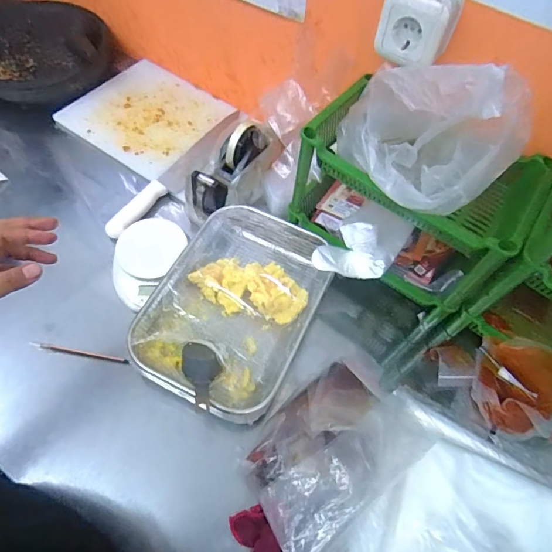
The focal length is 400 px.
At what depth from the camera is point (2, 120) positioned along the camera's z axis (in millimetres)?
823

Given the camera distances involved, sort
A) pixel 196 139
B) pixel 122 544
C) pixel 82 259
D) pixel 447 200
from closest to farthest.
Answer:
pixel 447 200 < pixel 122 544 < pixel 82 259 < pixel 196 139

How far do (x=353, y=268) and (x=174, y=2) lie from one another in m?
0.595

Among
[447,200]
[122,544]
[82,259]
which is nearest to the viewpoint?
[447,200]

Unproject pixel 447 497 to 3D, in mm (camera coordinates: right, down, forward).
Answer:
(205, 264, 479)

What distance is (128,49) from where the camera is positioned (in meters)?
0.901

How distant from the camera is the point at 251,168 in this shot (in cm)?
67.9

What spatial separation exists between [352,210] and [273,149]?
0.571ft

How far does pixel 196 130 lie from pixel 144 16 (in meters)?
0.267

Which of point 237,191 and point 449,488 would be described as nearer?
point 449,488

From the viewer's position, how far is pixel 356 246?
607 millimetres

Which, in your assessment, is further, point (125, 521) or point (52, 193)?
point (52, 193)

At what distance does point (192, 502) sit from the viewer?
0.497 metres

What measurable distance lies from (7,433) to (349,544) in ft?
1.442

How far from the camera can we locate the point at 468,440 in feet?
1.730

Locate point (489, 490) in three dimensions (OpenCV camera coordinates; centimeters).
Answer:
(25.5, 25.8, 48.2)

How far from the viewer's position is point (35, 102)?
80.9cm

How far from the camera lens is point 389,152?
43.2 centimetres

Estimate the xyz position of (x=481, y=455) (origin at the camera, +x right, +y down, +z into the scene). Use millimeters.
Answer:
(264, 229, 515)

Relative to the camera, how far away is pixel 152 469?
0.505 metres

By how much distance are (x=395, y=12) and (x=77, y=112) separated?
2.031ft

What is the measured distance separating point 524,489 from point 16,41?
1.173 m

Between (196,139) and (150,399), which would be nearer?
(150,399)
